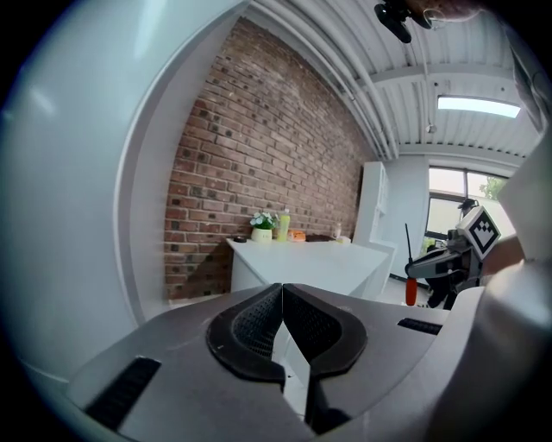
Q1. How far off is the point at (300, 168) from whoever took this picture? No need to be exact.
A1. 39 inches

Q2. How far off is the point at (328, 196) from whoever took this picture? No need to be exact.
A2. 51 inches

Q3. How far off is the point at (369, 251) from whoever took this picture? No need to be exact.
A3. 40 inches

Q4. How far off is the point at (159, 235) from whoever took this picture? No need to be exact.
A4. 14 inches

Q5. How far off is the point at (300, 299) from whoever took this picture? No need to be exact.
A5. 3 inches

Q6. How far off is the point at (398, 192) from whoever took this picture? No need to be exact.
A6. 82 inches

